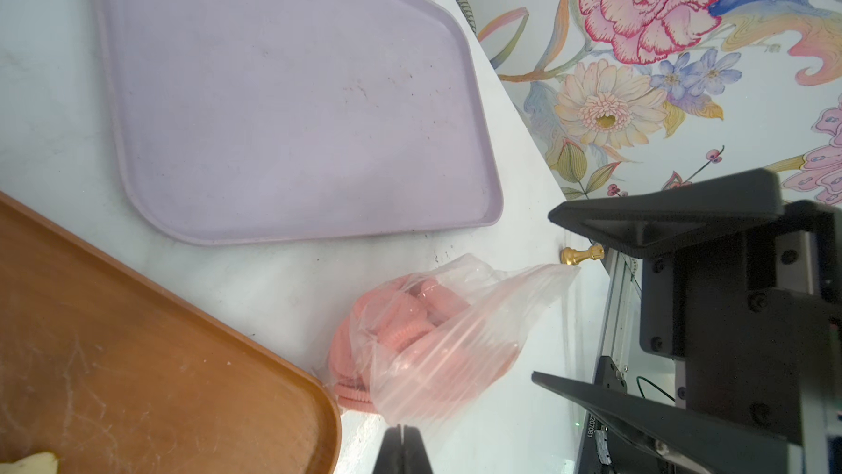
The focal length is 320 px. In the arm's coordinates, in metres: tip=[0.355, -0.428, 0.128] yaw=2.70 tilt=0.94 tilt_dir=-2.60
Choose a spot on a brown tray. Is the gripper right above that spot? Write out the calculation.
Brown tray: at (191, 431)
Where the gripper would land: (288, 408)
Gap right in the picture ≈ -0.045 m
Gap up in the picture ≈ -0.006 m
Picture right, in the arm's axes = (cos(yaw), sin(yaw)) = (cos(2.70), sin(2.70)) = (-0.904, 0.427)
Picture up, in the arm's axes = (-sin(yaw), cos(yaw)) = (-0.427, -0.904)
Move = gap right · picture right + gap up · picture up = -0.045 · (-0.904, 0.427) + (-0.006) · (-0.427, -0.904) = (0.043, -0.014) m
Goal = tip + move = (0.355, -0.428) + (0.043, -0.014) = (0.398, -0.442) m
Distance to move = √(0.043² + (-0.014)²) = 0.045 m
Lined up (within 0.02 m)? 0.045 ≥ 0.02, so no
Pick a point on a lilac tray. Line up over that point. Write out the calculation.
Lilac tray: at (297, 111)
Where the gripper would land: (288, 408)
Gap right in the picture ≈ -0.011 m, after correcting for the viewing angle (in raw pixels, the point is right of the landing spot)
Gap up in the picture ≈ 0.180 m
Picture right, in the arm's axes = (cos(yaw), sin(yaw)) = (cos(2.70), sin(2.70)) = (-0.904, 0.427)
Picture up, in the arm's axes = (-sin(yaw), cos(yaw)) = (-0.427, -0.904)
Move = gap right · picture right + gap up · picture up = -0.011 · (-0.904, 0.427) + 0.180 · (-0.427, -0.904) = (-0.067, -0.167) m
Goal = tip + move = (0.355, -0.428) + (-0.067, -0.167) = (0.288, -0.595) m
Distance to move = √((-0.067)² + (-0.167)²) = 0.180 m
Already lined up (within 0.02 m)? 0.180 ≥ 0.02, so no
